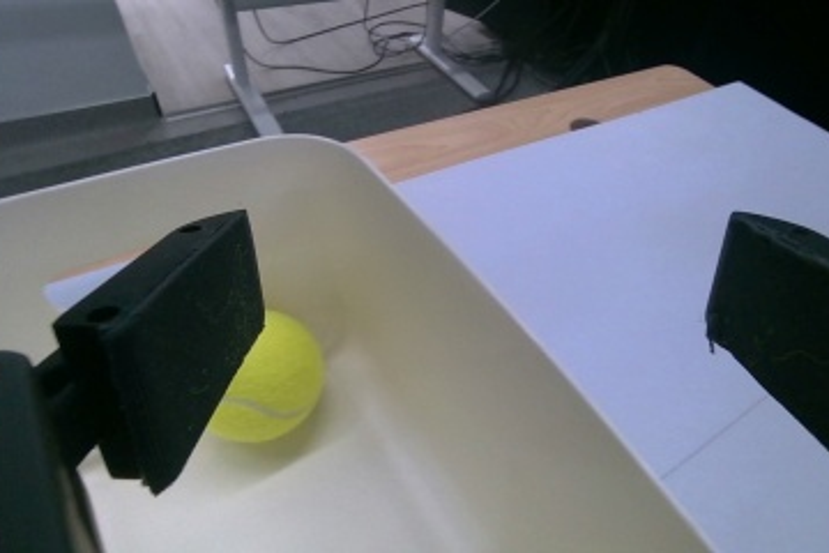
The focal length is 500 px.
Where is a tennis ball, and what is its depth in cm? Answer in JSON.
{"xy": [272, 395], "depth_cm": 24.0}
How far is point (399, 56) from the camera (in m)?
2.079
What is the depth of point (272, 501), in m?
0.253
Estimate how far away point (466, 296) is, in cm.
19.1
